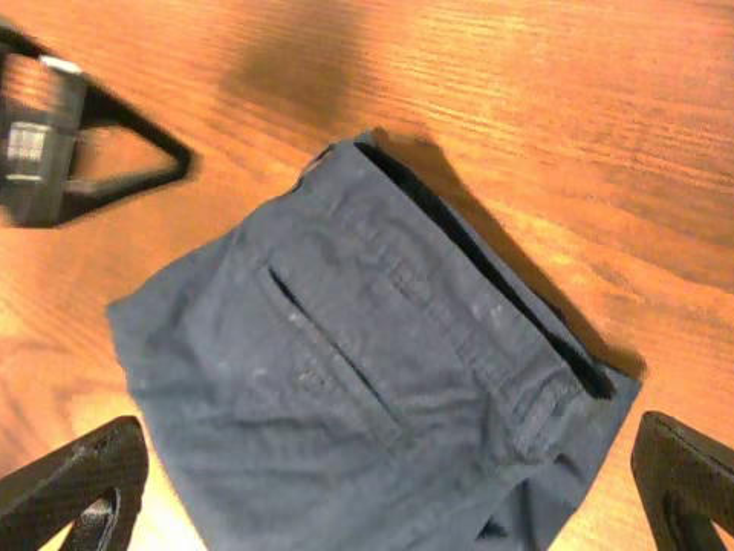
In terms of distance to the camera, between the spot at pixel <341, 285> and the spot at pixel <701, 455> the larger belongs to the spot at pixel <341, 285>.
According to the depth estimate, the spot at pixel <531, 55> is 0.337m from the camera.
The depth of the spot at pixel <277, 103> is 0.397m.
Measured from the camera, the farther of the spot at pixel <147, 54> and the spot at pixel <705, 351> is the spot at pixel <147, 54>.
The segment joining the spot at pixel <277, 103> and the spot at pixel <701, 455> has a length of 0.382m.
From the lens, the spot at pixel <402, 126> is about 0.358m away.
